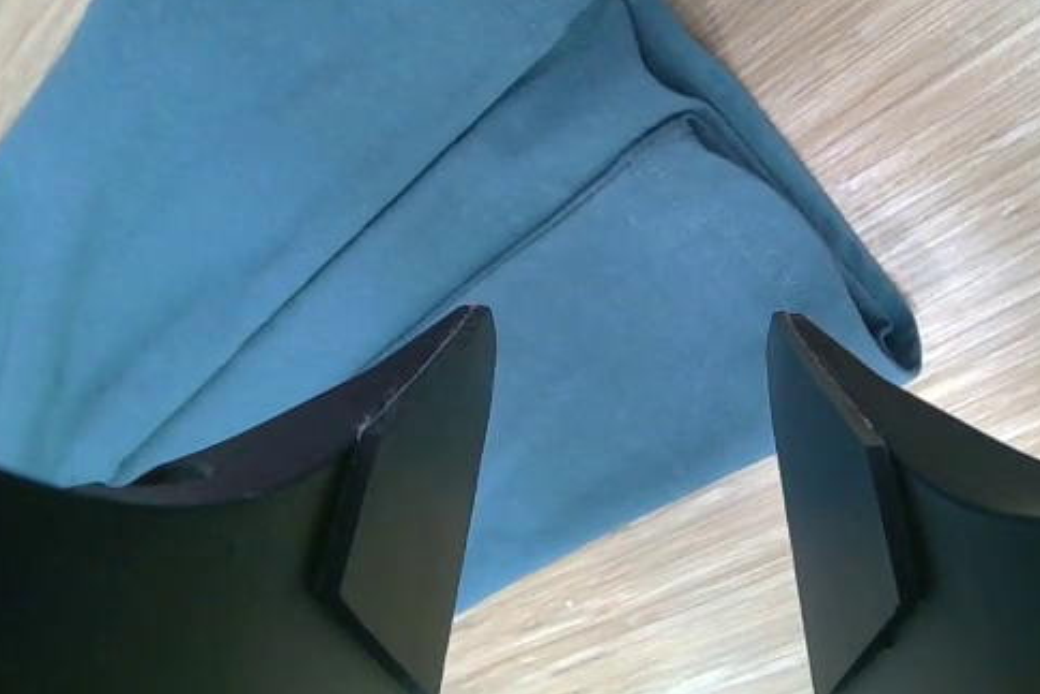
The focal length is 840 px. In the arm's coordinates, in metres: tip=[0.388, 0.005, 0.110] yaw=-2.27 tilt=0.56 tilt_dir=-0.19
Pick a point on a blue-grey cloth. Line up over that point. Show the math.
Blue-grey cloth: pixel (372, 84)
Spot straight below the gripper: (729, 170)
Error right in the picture ≈ -0.107 m
Error up in the picture ≈ 0.017 m
Picture right, in the arm's axes = (cos(yaw), sin(yaw)) = (cos(-2.27), sin(-2.27)) = (-0.644, -0.765)
Picture up, in the arm's axes = (-sin(yaw), cos(yaw)) = (0.765, -0.644)
Move = error right × picture right + error up × picture up = -0.107 × (-0.644, -0.765) + 0.017 × (0.765, -0.644) = (0.082, 0.071) m
Goal = tip + move = (0.388, 0.005) + (0.082, 0.071) = (0.470, 0.076) m
Distance to move = √(0.082² + 0.071²) = 0.108 m
Lined up before the move (within 0.02 m)? 0.108 ≥ 0.02, so no
